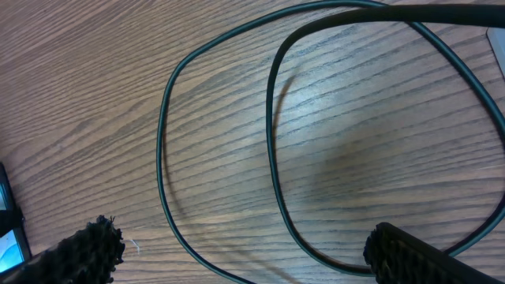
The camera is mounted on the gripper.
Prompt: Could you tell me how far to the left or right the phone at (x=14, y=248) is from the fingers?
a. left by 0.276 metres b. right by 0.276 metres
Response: a.

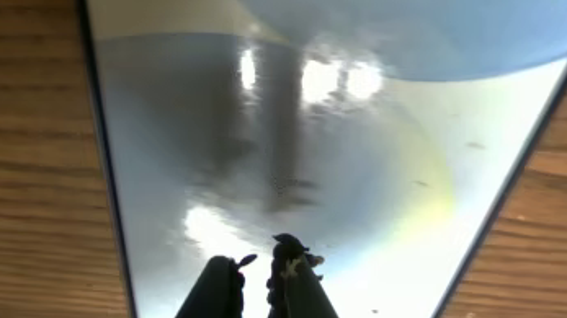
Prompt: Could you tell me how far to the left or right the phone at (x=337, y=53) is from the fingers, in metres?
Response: Right by 0.016 metres.

